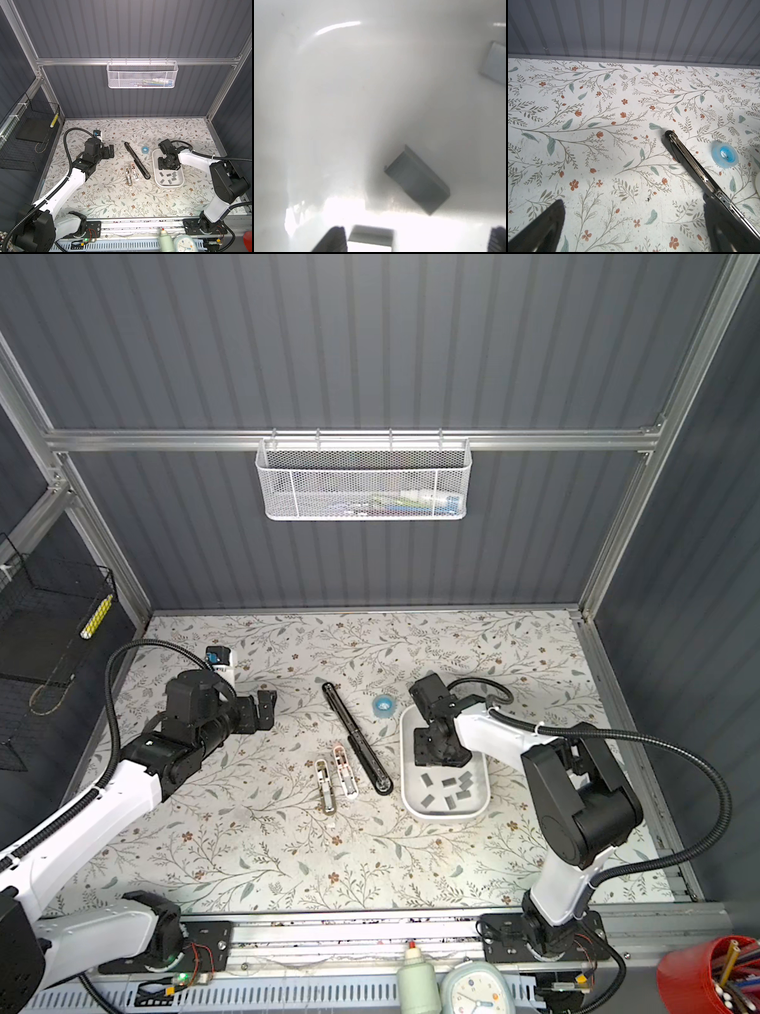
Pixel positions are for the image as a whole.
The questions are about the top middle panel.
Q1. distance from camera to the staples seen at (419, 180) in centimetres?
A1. 11.0 cm or so.

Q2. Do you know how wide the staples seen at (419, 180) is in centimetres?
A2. Just about 1.5 cm.

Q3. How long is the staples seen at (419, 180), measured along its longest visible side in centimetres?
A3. It comes to about 2.8 cm.

